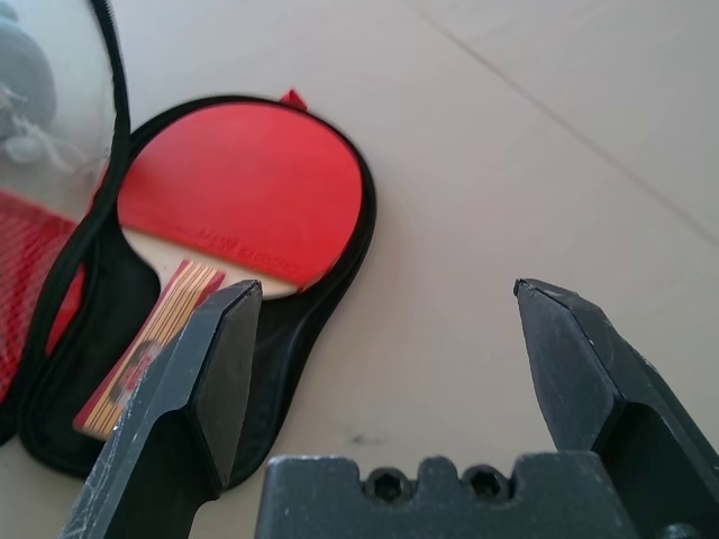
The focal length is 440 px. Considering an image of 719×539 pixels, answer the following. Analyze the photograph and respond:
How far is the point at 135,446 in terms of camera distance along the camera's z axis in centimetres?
7.0

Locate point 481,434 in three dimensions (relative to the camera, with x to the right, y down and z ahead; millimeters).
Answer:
(72, 94, 249)

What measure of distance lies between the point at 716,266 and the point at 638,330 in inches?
4.78

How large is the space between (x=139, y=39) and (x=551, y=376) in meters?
0.448

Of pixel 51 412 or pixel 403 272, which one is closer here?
pixel 51 412

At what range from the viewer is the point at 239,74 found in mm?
395

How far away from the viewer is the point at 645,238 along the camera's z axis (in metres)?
0.368

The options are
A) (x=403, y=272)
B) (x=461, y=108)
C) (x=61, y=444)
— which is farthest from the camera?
(x=461, y=108)

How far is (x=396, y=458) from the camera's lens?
0.233 metres

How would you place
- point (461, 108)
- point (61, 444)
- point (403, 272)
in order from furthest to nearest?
point (461, 108)
point (403, 272)
point (61, 444)

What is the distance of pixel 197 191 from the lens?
29.8 centimetres

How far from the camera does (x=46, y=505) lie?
193 millimetres

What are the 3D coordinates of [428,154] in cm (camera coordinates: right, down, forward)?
(6.4, -9.9, 37.8)

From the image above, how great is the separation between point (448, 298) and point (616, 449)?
222mm

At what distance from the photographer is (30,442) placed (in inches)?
8.02

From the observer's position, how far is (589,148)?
42.5 centimetres

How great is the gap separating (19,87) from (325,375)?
0.960 feet

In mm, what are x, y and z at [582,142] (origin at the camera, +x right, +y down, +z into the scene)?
(225, -126, 431)

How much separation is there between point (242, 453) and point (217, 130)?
234 millimetres

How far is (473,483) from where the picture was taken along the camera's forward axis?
0.061 meters

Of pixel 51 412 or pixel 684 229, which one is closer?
pixel 51 412

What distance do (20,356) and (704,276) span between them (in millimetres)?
475

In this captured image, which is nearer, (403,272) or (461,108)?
(403,272)
